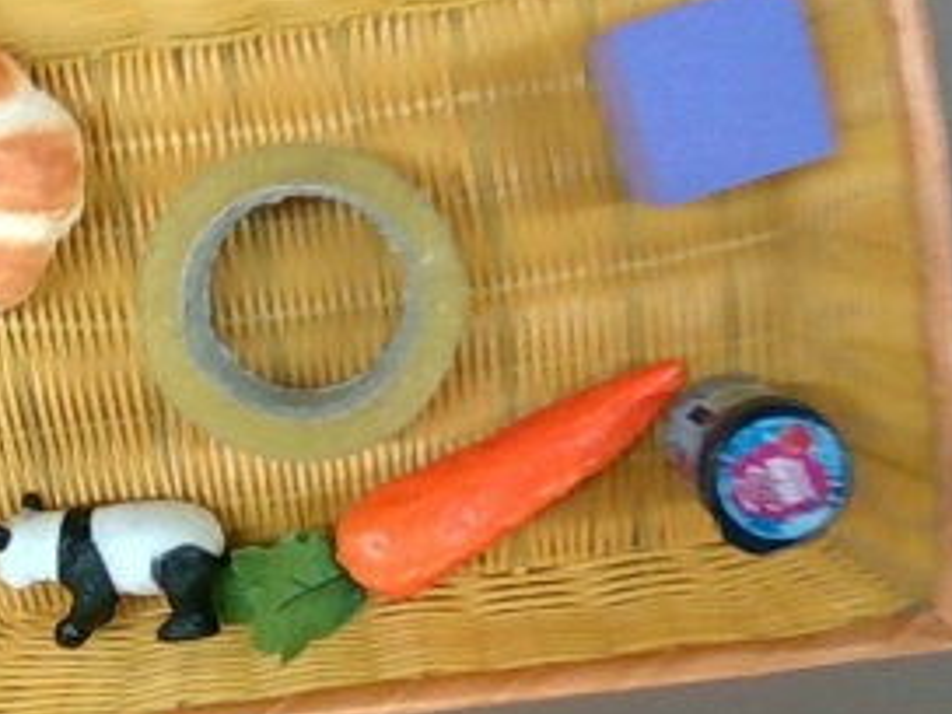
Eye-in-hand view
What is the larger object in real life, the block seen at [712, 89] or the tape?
tape
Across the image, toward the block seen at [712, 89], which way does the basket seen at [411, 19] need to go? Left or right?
right
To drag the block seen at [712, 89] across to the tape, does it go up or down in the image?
down
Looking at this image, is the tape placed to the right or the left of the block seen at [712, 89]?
left
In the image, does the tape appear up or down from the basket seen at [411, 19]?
down
